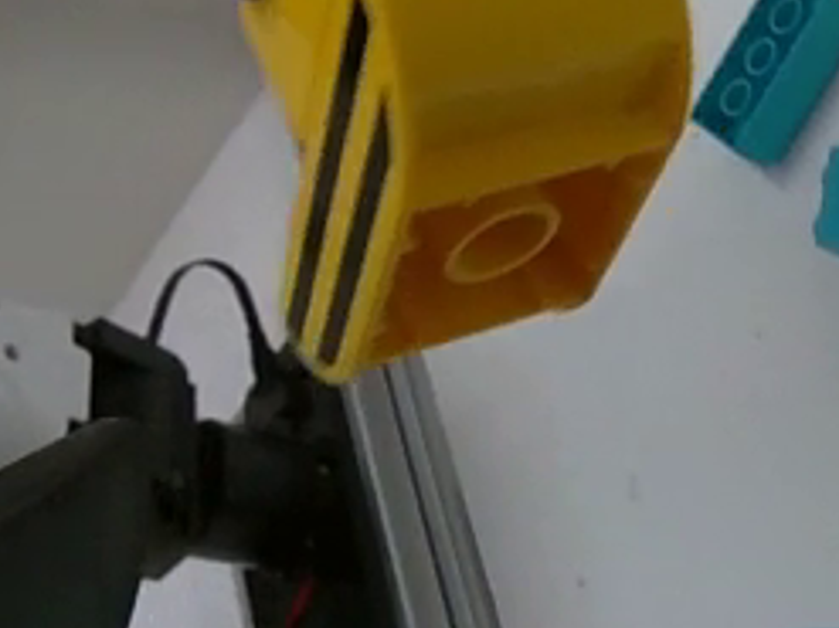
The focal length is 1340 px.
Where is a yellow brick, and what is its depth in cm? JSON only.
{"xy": [467, 35], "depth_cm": 11.8}
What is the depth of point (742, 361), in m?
0.449
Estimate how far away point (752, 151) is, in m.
0.454
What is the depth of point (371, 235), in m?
0.131
